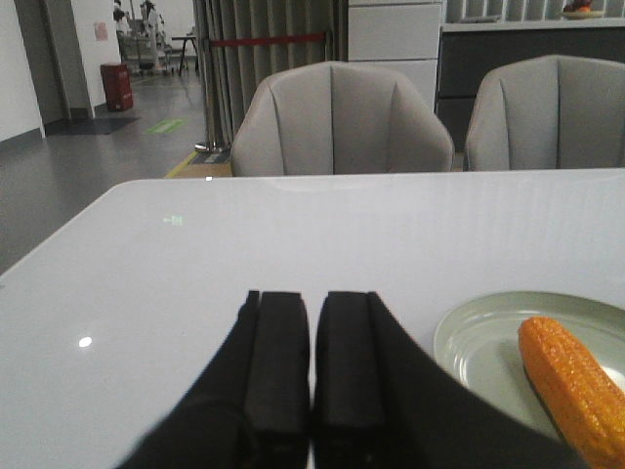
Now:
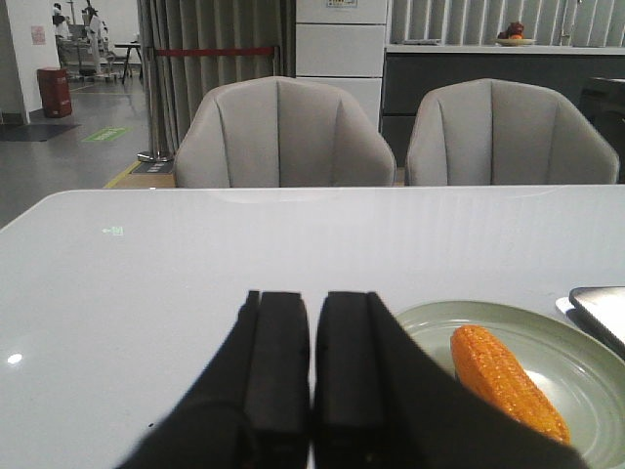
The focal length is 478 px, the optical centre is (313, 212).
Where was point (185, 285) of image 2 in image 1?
[242, 273]
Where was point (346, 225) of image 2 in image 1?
[402, 212]
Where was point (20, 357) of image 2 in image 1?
[89, 340]
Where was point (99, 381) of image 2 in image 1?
[163, 365]
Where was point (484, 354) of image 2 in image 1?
[556, 347]
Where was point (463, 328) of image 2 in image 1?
[532, 320]
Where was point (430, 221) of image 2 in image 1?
[491, 207]
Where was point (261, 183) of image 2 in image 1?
[315, 170]
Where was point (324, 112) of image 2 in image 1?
[379, 97]
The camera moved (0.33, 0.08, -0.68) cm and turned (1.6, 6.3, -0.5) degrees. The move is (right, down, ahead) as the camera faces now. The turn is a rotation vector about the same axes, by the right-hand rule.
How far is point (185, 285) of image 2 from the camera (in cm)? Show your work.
Same point in image 1: (242, 273)
Lens distortion: small
With the camera's turn undone = (242, 273) rotated by (-1.6, -6.3, 0.5) degrees = (186, 287)
Parallax in y = 287 - 285 = 2 px, too small to triangulate
Depth ≈ 53.5 cm
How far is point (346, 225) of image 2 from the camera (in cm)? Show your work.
Same point in image 1: (402, 212)
Lens distortion: small
With the camera's turn undone = (402, 212) rotated by (-1.6, -6.3, 0.5) degrees = (348, 226)
Parallax in x = 348 - 346 = 2 px, too small to triangulate
Depth ≈ 70.8 cm
